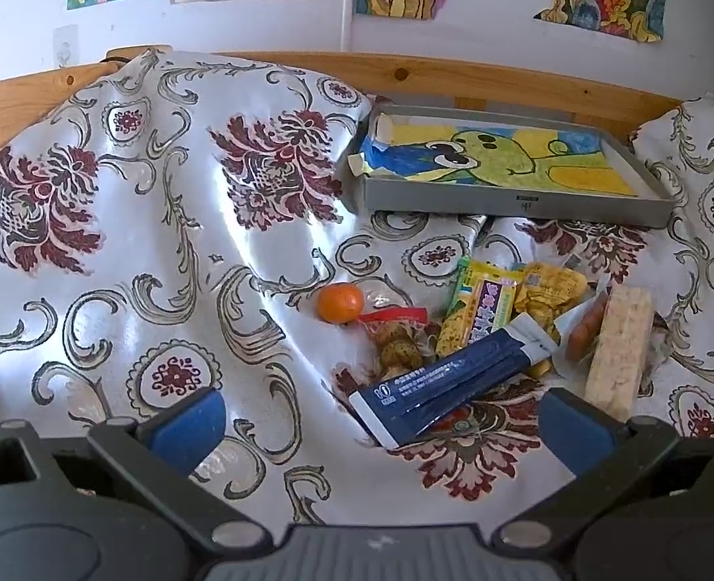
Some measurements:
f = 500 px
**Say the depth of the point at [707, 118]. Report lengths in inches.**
20.3in

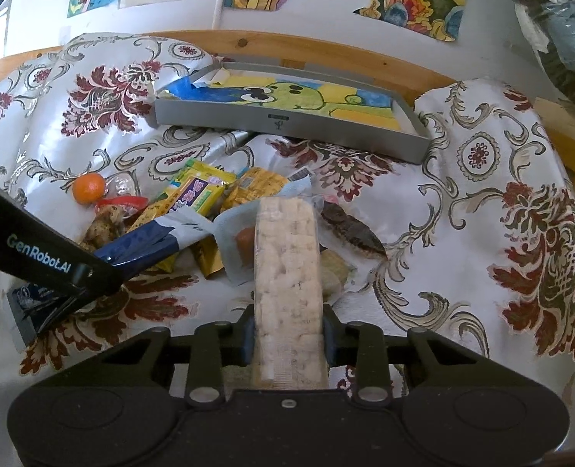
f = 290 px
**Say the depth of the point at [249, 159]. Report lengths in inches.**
11.7in

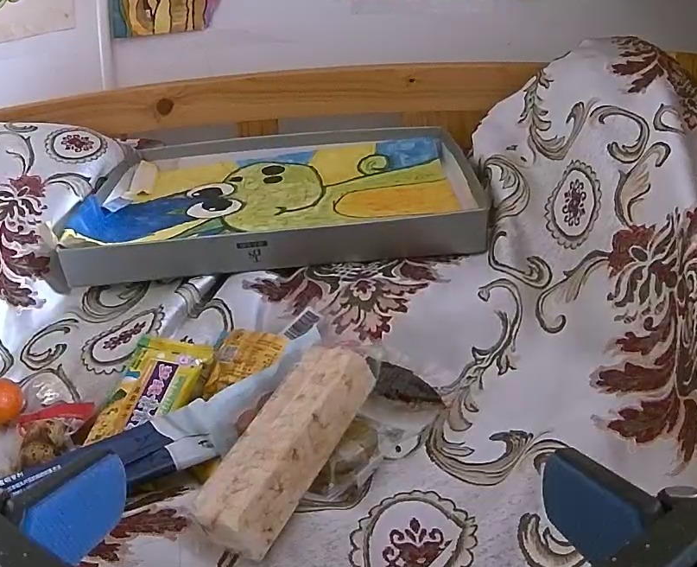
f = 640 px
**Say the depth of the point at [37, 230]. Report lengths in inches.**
21.2in

